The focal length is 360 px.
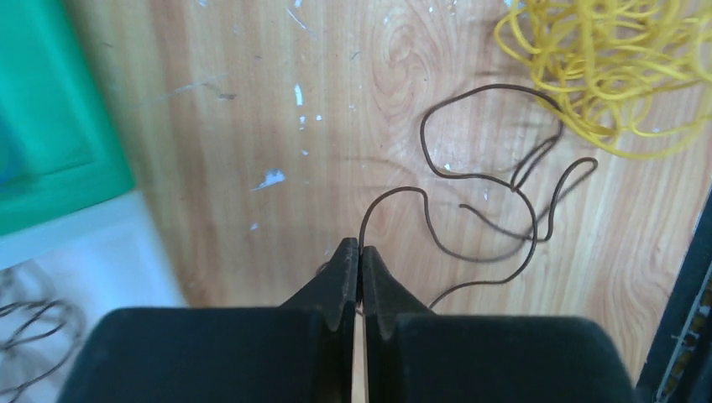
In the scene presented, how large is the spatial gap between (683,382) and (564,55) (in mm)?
247

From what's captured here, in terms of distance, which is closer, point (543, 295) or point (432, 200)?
point (432, 200)

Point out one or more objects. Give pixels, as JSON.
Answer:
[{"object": "thin black strand", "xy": [403, 188]}]

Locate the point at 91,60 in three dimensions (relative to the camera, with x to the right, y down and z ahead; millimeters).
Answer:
(-119, -64, 158)

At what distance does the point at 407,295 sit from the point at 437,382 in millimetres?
61

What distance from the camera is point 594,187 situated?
184 mm

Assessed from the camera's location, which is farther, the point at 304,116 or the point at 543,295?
the point at 543,295

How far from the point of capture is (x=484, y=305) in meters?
0.208

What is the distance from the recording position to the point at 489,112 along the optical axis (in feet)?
0.557

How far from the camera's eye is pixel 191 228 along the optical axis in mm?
187

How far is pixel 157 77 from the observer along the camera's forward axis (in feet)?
0.528

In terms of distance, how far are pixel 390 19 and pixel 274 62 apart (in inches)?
2.13

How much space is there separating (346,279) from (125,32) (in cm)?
14.6

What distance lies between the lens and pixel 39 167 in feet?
0.416

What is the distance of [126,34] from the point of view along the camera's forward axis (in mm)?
154

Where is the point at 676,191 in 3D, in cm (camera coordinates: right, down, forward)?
(16.3, -0.7, 18.6)

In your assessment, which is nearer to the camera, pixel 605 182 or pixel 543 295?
pixel 605 182

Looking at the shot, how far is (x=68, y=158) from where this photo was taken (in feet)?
0.432
